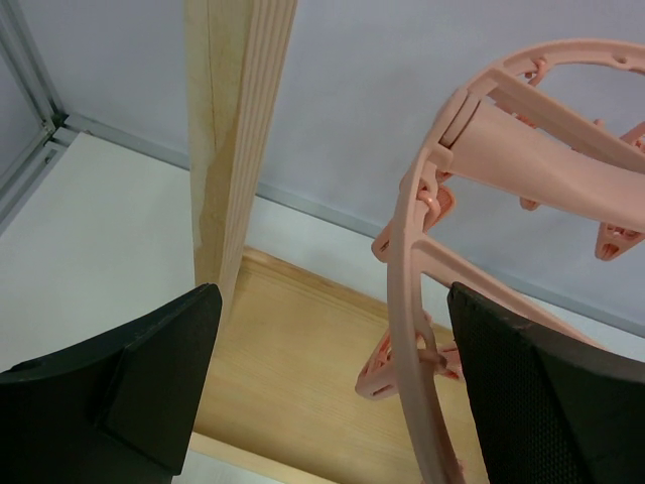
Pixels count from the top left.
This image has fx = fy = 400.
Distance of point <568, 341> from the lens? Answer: 3.5 inches
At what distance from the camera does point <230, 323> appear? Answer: 20.0 inches
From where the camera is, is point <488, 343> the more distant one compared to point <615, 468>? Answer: yes
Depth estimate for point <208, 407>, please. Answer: 18.1 inches
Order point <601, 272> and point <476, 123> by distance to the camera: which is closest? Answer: point <476, 123>
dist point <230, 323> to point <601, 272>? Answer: 22.6 inches
